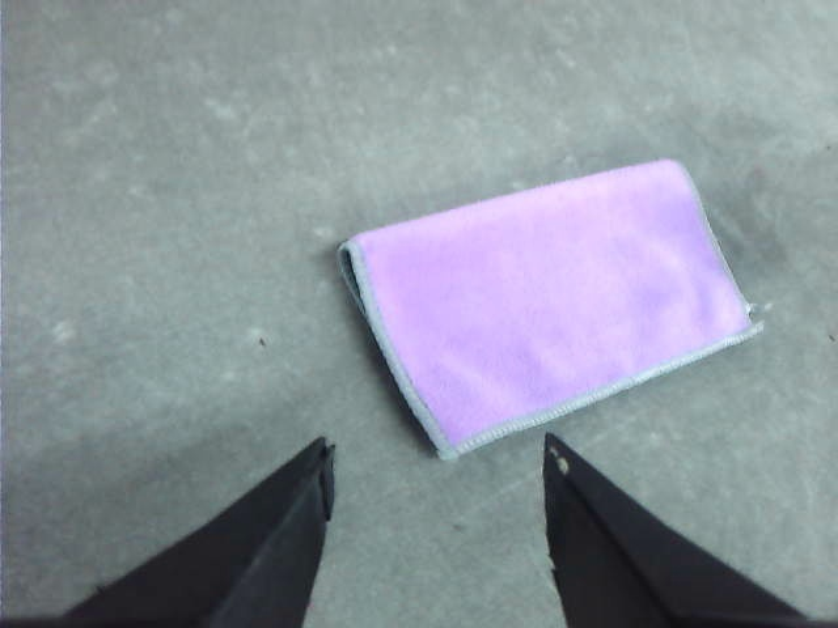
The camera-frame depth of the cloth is 32.2 cm.
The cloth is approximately 12.6 cm in width.
